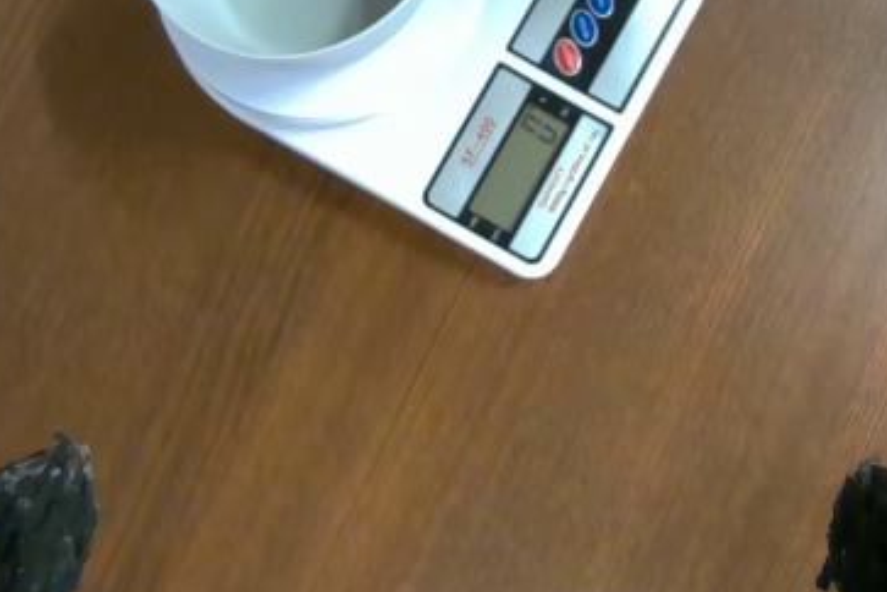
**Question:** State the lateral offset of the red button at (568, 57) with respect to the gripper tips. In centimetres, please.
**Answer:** Roughly 3.9 centimetres to the right for the red button at (568, 57).

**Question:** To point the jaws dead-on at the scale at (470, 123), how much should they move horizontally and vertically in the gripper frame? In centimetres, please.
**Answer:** The sideways and vertical offset from the gripper's axis to the scale at (470, 123) is 0.2 centimetres to the left and 3.7 centimetres down.

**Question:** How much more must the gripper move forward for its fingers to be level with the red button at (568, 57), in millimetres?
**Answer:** 261 millimetres from the fingertips.

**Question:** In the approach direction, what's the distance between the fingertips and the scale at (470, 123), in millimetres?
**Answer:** I'd say 245 millimetres.

